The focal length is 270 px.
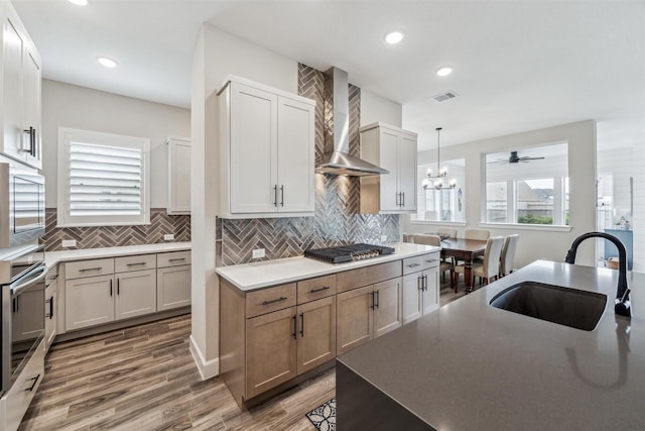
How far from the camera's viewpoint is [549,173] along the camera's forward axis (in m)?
6.97

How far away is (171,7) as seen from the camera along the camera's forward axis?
6.91ft

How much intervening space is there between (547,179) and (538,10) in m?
6.37

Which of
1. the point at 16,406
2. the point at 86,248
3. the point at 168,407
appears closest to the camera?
the point at 16,406

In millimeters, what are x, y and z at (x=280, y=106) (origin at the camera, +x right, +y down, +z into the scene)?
(-364, -947, 2350)

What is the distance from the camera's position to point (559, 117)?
472cm

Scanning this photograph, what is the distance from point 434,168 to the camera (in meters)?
7.72

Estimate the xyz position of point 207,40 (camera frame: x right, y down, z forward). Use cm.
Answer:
(-99, -149, 231)

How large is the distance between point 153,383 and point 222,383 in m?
0.55

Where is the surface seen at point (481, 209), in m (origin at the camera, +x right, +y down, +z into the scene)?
(3.67, -0.14, 6.25)

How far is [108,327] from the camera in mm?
3078

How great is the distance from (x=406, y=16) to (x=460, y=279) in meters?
4.91

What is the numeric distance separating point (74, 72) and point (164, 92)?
880mm

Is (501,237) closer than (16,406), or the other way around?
(16,406)

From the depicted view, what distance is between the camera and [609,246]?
6965 millimetres

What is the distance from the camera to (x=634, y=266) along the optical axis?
5.60 m

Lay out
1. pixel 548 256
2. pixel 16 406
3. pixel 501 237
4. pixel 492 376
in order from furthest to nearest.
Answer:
pixel 548 256 > pixel 501 237 > pixel 16 406 > pixel 492 376

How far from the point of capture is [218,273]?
227 centimetres

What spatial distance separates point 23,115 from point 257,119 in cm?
153

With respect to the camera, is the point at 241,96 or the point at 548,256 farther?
the point at 548,256

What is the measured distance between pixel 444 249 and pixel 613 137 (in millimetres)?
5095

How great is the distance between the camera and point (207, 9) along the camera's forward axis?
213 centimetres

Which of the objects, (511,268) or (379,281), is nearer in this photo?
(379,281)
